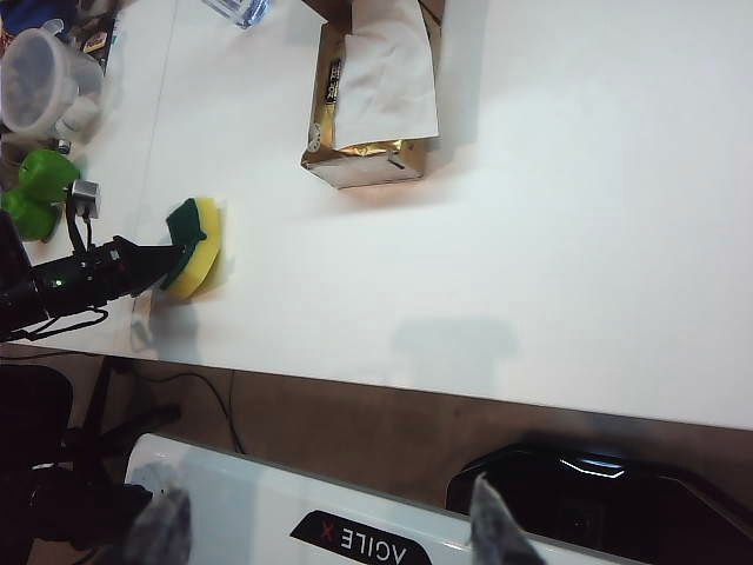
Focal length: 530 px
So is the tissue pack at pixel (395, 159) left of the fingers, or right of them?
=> right
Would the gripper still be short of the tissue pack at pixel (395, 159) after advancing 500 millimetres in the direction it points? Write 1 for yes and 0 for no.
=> 0
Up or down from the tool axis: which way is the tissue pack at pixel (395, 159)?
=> down
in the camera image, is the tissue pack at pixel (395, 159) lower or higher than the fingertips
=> higher
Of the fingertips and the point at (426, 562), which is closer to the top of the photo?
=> the fingertips
